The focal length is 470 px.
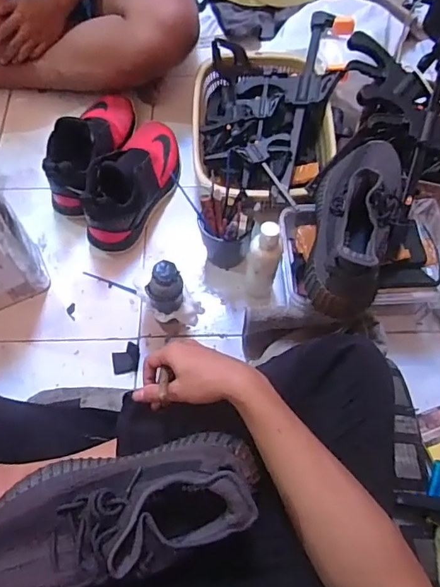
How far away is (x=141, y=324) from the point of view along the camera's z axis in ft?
2.513

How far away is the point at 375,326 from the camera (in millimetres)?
681

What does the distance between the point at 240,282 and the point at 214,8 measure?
70.9 centimetres

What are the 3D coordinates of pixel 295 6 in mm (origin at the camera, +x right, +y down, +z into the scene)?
(162, -618, 1012)

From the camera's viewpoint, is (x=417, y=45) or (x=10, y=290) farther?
(x=417, y=45)

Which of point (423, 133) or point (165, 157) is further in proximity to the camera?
point (165, 157)

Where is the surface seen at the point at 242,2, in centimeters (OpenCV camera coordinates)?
(5.0, -66.3, 107.2)

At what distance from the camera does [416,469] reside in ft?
2.075

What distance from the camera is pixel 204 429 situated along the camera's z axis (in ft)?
1.768

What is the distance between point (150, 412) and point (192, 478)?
0.140m

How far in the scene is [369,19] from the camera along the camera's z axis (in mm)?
954

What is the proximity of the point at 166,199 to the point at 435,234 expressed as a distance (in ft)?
1.508

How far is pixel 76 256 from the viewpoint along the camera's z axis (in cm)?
82.1

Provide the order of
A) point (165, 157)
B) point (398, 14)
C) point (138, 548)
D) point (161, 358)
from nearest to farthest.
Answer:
point (138, 548), point (161, 358), point (165, 157), point (398, 14)

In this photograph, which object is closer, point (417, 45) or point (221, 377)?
point (221, 377)

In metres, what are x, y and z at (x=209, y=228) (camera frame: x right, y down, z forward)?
(-0.016, -0.101, 0.737)

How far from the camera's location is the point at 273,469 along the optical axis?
475 millimetres

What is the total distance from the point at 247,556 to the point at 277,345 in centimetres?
29.8

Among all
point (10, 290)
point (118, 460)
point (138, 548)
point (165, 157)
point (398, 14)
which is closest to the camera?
point (138, 548)

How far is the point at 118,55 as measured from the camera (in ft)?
2.774

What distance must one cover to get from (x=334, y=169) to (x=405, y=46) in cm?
50.5

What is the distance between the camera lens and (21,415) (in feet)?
1.972

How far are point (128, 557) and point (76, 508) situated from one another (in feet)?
0.256
